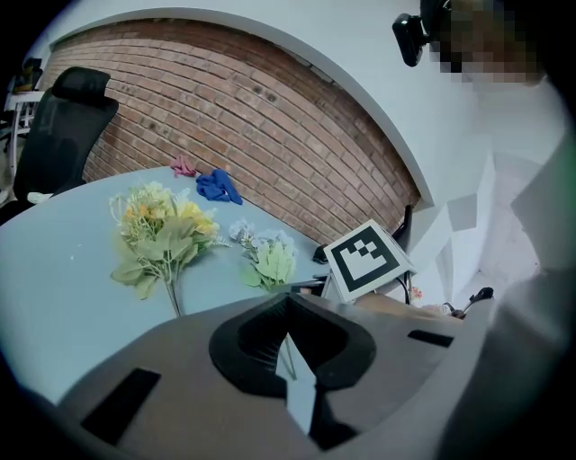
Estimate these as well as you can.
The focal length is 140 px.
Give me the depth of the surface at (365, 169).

61.0 centimetres

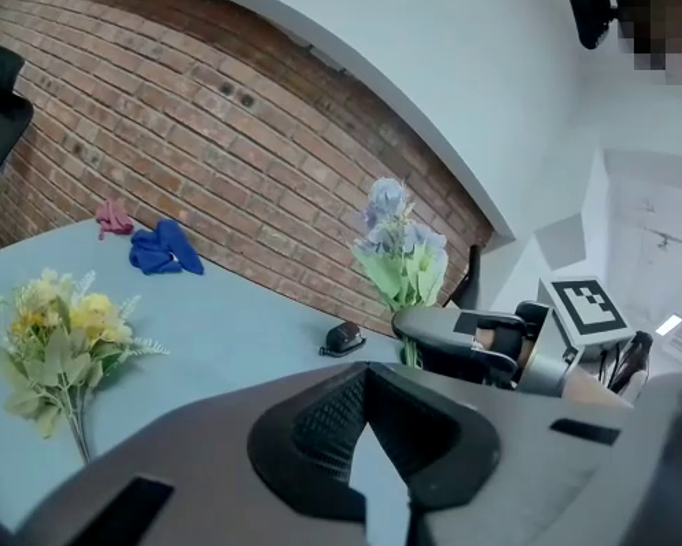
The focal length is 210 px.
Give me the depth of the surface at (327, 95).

47.9 centimetres

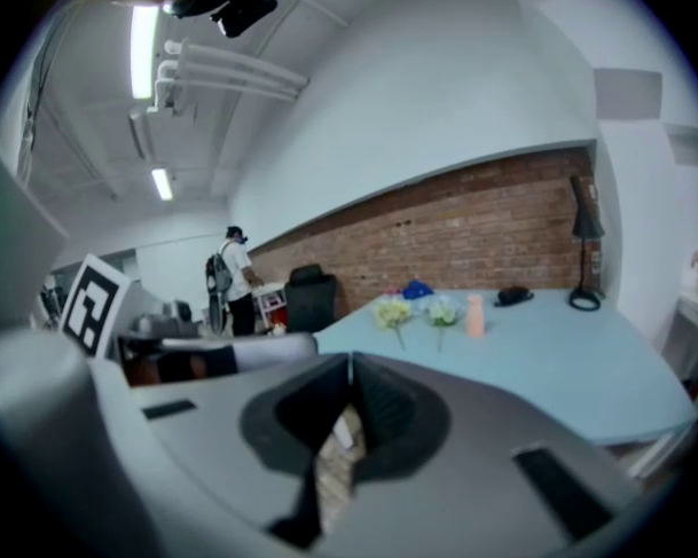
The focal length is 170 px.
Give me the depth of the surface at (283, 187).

168.8 centimetres

